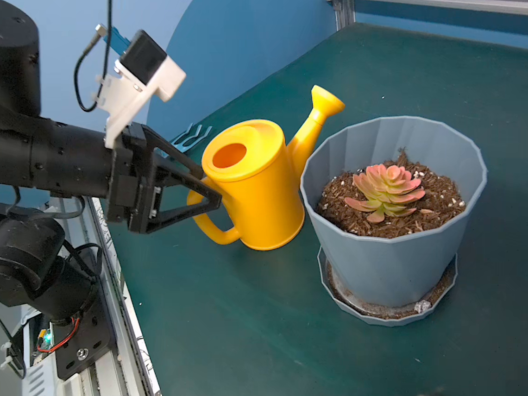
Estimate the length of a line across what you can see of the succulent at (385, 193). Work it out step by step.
Physical size ≈ 5.9 cm
Opposite edges: (358, 174), (412, 212)
Apparent size = √((412 - 358)² + (212 - 174)²) = 66 px
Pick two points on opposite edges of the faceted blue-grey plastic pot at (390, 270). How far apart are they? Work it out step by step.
Physical size ≈ 13.9 cm
Opposite edges: (305, 169), (462, 237)
Apparent size = √((462 - 305)² + (237 - 169)²) = 171 px
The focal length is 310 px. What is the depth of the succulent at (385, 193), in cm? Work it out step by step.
Distance = focal length × physical size / apparent size = 310 × 5.9 / 66 = 27.7 cm
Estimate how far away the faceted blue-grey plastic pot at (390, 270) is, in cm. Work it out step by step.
Distance = focal length × physical size / apparent size = 310 × 13.9 / 171 = 25.2 cm
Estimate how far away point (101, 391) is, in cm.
35.4
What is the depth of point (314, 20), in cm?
73.3
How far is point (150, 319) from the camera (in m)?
0.39
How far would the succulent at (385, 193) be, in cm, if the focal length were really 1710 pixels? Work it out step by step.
Distance = focal length × physical size / apparent size = 1710 × 5.9 / 66 = 152.9 cm
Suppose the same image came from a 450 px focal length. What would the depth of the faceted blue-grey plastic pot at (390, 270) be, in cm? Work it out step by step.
Distance = focal length × physical size / apparent size = 450 × 13.9 / 171 = 36.6 cm
